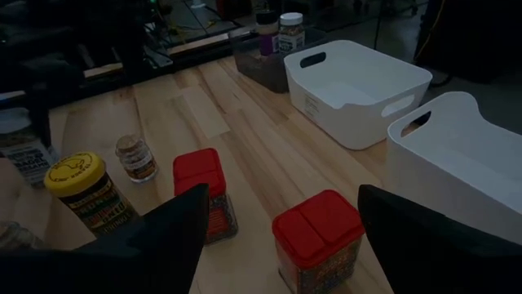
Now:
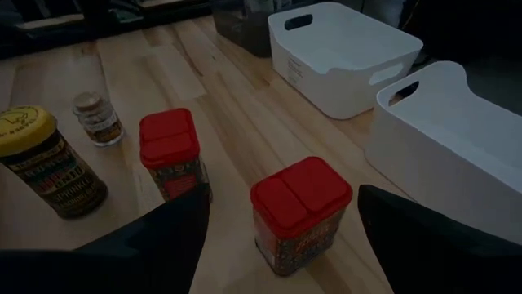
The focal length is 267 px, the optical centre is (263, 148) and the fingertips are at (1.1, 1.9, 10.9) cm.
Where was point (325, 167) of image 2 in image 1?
[340, 199]
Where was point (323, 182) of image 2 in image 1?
[338, 214]
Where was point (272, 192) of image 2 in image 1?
[291, 224]
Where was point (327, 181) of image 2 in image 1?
[342, 213]
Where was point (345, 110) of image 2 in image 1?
[361, 141]
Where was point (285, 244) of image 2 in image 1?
[305, 273]
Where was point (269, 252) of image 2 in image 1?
[292, 282]
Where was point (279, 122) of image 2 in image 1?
[298, 156]
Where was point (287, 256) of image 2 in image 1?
[308, 284]
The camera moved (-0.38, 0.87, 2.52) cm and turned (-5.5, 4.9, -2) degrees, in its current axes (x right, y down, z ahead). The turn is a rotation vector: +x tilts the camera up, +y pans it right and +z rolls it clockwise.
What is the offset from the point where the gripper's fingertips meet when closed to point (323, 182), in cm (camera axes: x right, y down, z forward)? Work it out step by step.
In image 1: (338, 214)
Lens distortion: small
With the camera's turn undone = (338, 214) rotated by (5.5, -4.9, 2) degrees = (311, 188)
Parallax in x = 311 − 323 = -12 px
Pixels from centre = 311 − 263 = 48 px
Depth = (focal length × move right − pixels from centre × move ahead) / parallax = (267 × (-0.38) − 48 × 2.52) / (-12) = (-101.46 − 120.96) / (-12) = -222.42 / (-12) = 18.5 cm
Right of the camera = (x − centre x) × depth / focal length = (323 − 263) × 18.5 / 267 = 4.2 cm
Down from the camera = (y − centre y) × depth / focal length = (182 − 148) × 18.5 / 267 = 2.4 cm
From the fingertips = (right, down, depth) − fingertips = (4.2, 2.4, 18.5) − (1.1, 1.9, 10.9) = (3.1, 0.5, 7.6) cm
Between the fingers? no
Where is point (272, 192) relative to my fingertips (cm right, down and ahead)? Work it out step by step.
In image 1: (291, 224)
Lens distortion: small
With the camera's turn undone = (291, 224) rotated by (5.5, -4.9, 2) degrees = (266, 197)
Parallax in x = 266 − 272 = -6 px, too small to triangulate
Estimated depth ≈ 18.3 cm
Right of the camera = (x − centre x) × depth / focal length = (272 − 263) × 18.3 / 267 = 0.6 cm
Down from the camera = (y − centre y) × depth / focal length = (192 − 148) × 18.3 / 267 = 3.0 cm
From the fingertips = (right, down, depth) − fingertips = (0.6, 3.0, 18.3) − (1.1, 1.9, 10.9) = (-0.5, 1.1, 7.4) cm
Between the fingers? no
